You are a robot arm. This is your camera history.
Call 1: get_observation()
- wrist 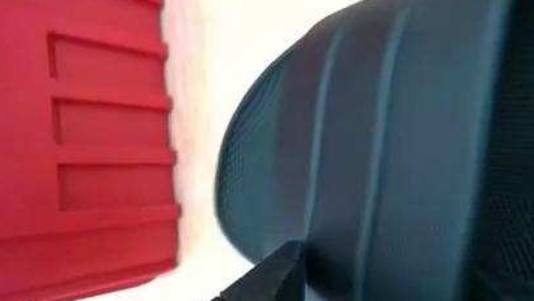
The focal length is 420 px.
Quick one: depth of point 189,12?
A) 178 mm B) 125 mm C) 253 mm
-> C
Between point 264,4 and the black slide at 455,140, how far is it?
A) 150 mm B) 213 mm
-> A
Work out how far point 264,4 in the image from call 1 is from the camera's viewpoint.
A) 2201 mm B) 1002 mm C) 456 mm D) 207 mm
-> D
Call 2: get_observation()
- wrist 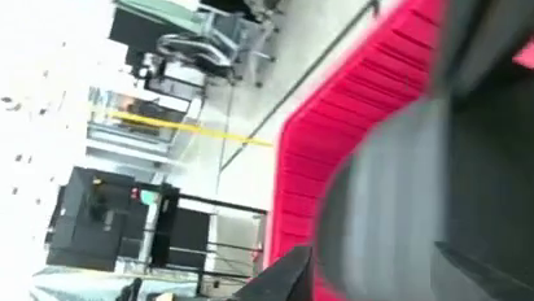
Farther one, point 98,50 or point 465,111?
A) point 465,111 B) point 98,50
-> B
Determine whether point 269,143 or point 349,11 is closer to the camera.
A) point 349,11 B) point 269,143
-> A
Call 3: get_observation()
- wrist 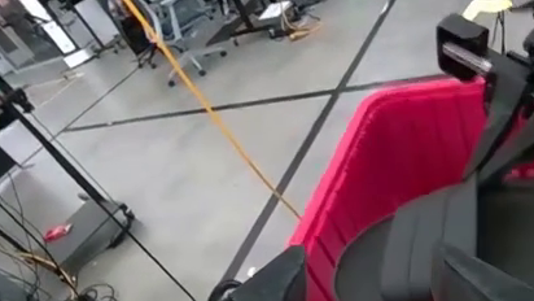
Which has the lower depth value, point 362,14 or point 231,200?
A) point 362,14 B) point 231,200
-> B
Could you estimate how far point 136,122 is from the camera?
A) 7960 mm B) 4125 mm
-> B
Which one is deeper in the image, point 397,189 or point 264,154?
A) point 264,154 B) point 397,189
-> A
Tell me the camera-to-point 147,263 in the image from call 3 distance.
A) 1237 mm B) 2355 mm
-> B
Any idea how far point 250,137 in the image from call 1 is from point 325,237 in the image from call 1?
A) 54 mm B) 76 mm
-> B
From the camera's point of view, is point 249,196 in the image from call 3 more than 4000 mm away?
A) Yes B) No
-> B
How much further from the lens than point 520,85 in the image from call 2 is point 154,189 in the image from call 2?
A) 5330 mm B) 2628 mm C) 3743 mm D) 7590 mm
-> B
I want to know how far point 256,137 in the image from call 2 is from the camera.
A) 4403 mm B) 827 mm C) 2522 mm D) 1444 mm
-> A
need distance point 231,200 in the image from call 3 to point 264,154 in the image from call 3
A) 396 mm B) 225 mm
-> A
